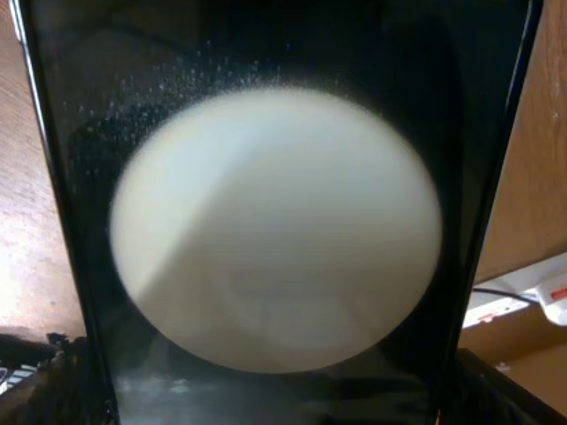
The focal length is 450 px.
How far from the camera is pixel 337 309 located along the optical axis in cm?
8.5

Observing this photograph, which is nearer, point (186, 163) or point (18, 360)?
point (186, 163)

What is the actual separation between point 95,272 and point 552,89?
0.292m

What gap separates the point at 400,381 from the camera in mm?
93

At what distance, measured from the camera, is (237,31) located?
6.5 centimetres

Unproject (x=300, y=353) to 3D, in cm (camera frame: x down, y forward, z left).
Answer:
(2.8, 8.9, -0.3)

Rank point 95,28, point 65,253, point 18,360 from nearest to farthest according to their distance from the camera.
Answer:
point 95,28
point 65,253
point 18,360

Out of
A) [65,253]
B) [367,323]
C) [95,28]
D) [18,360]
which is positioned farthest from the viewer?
[18,360]

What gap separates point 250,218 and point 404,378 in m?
0.048

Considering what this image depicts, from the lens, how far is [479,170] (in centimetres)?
7.2

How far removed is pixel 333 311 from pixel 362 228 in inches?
0.70

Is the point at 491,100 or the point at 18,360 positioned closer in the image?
the point at 491,100

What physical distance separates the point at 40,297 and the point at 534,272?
0.479 meters

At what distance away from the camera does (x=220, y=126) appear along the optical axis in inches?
2.77

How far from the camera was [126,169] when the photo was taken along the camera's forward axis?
73mm

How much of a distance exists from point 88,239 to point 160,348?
26mm

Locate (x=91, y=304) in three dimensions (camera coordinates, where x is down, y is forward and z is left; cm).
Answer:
(1.7, 8.4, 3.6)

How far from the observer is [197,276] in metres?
0.081

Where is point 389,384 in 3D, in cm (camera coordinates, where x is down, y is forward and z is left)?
(3.6, 9.4, -2.2)

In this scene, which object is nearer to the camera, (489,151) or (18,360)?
(489,151)

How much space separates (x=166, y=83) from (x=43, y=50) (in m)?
0.018

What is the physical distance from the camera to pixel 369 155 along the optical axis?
0.072m

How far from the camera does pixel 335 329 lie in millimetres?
87
